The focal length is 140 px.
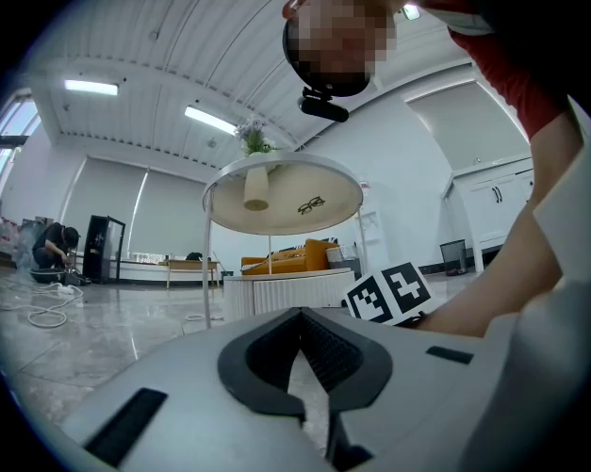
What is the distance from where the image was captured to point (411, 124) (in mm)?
1307

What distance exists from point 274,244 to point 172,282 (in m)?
2.19

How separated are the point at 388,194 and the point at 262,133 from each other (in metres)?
1.67

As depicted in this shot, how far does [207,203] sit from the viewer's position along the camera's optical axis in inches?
12.62

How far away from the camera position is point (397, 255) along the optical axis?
1.42m

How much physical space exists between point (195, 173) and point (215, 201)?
3.59 m

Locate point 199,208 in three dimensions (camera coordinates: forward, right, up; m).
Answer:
(3.017, -2.294, 0.652)

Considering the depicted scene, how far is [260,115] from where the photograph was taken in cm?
204.5

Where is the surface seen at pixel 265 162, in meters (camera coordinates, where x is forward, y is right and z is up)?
(0.275, -0.063, 0.153)

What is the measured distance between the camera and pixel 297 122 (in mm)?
2274

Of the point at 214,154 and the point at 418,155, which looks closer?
the point at 418,155

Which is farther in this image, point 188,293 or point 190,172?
point 190,172

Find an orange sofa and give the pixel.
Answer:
(292, 256)

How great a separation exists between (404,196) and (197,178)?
13.368 ft

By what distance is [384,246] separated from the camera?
129.4 cm

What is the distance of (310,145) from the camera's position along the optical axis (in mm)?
2561

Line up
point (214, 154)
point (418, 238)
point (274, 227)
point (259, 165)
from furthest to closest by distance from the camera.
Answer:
point (214, 154), point (418, 238), point (274, 227), point (259, 165)

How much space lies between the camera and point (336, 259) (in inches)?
52.38
